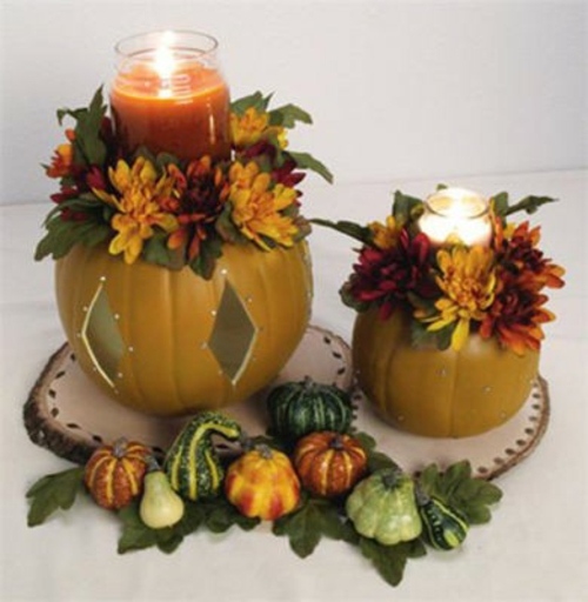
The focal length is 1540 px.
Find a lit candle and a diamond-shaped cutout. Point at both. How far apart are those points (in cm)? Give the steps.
Lit candle: at (171, 95), depth: about 125.5 cm
Diamond-shaped cutout: at (102, 336), depth: about 132.0 cm
Gap in the image plane: about 20.8 cm
Depth gap = 132.0 - 125.5 = 6.5 cm
Total distance = sqrt(gap in the image plane^2 + depth gap^2) = sqrt(20.8^2 + 6.5^2) = 21.8 cm
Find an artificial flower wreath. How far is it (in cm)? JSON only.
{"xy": [179, 189], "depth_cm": 126.0}
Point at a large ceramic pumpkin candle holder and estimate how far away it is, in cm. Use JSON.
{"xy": [178, 233], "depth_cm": 126.2}
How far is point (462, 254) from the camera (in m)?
1.258
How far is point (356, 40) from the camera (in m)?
1.816
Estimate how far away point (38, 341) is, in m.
1.541
